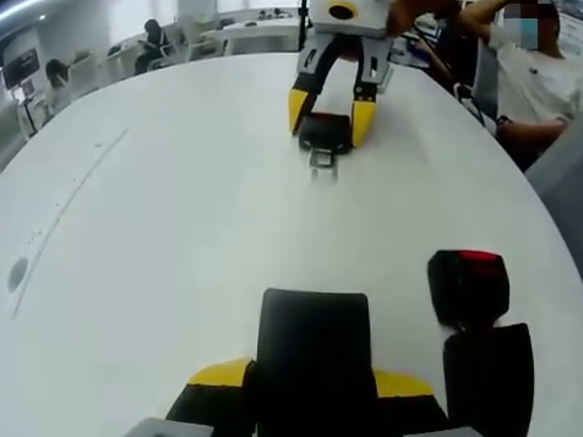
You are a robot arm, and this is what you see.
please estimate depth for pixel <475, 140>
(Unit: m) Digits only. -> 0.303
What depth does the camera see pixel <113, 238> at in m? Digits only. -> 0.180
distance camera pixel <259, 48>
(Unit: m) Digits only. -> 2.250
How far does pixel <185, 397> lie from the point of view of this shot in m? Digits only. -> 0.068
